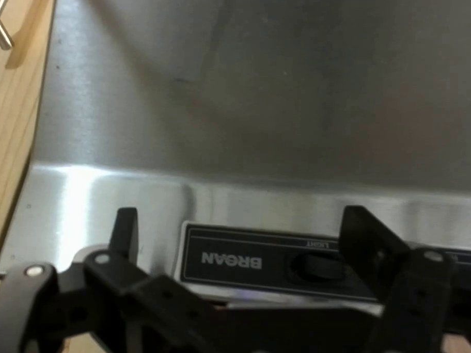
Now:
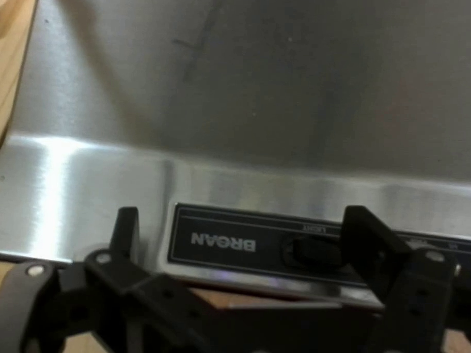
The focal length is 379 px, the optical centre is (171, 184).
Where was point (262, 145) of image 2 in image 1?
[266, 166]
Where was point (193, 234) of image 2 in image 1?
[204, 253]
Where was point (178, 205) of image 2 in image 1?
[188, 225]
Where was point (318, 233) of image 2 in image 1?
[321, 248]
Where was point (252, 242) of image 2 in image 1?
[259, 259]
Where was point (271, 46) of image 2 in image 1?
[269, 80]
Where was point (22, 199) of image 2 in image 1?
[48, 226]
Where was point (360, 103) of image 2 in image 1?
[359, 126]
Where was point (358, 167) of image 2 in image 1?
[360, 183]
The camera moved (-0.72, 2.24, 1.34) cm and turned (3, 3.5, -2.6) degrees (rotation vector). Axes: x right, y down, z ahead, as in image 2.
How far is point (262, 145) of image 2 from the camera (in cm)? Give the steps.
Same point in image 1: (266, 166)
Lens distortion: small
Without the rotation = (266, 166) rotated by (-3, -3.5, 2.6) degrees = (242, 190)
Disparity in y = 190 - 145 = 45 px
Pixels from centre = 190 - 184 = 6 px
Depth = (focal length * move down - pixels from centre * move ahead) / disparity = (379 * 2.24 - 6 * 1.34) / 45 = (848.96 - 8.04) / 45 = 840.92 / 45 = 18.7 cm
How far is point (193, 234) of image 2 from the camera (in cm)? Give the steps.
Same point in image 1: (204, 253)
Lens distortion: small
Without the rotation = (204, 253) rotated by (-3, -3.5, 2.6) degrees = (177, 274)
Disparity in y = 274 - 234 = 40 px
Pixels from centre = 274 - 184 = 90 px
Depth = (focal length * move down - pixels from centre * move ahead) / disparity = (379 * 2.24 - 90 * 1.34) / 40 = (848.96 - 120.6) / 40 = 728.36 / 40 = 18.2 cm
